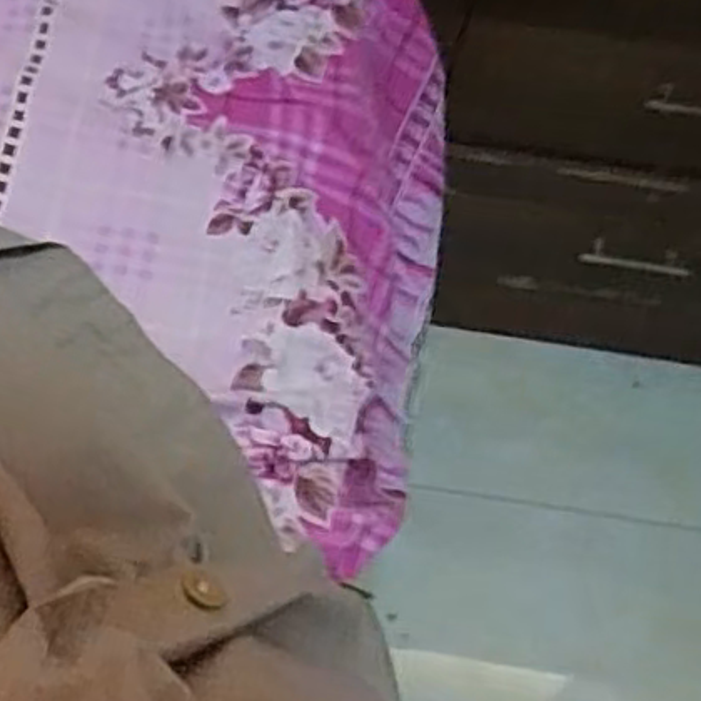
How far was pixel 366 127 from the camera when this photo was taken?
587mm

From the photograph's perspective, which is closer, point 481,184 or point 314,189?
point 314,189

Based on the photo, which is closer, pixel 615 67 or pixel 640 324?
pixel 615 67

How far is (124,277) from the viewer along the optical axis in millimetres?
509

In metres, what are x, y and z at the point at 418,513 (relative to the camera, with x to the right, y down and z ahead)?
(0.061, 0.148, 0.962)

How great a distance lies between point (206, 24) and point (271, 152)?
0.301ft

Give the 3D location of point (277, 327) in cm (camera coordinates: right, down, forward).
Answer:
(-3.6, -1.1, 51.1)

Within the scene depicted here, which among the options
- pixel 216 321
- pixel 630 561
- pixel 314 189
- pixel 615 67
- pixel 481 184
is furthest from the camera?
pixel 630 561

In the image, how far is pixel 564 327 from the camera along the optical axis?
1.027 meters

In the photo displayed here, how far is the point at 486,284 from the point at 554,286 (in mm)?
62

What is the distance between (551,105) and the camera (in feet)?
2.537

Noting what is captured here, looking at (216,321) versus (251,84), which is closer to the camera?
(216,321)

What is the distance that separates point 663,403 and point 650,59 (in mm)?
402

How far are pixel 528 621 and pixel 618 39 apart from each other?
0.500m

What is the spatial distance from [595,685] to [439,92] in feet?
1.720

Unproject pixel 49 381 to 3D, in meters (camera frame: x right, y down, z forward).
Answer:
(-0.135, 0.014, 0.458)

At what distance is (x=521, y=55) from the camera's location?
0.734 m

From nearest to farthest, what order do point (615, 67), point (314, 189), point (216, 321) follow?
1. point (216, 321)
2. point (314, 189)
3. point (615, 67)

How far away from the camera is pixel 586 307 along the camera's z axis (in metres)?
0.985

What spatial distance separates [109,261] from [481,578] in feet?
1.804

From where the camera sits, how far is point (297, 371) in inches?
19.95

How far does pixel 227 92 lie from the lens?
1.874 feet

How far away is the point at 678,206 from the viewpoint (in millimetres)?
848
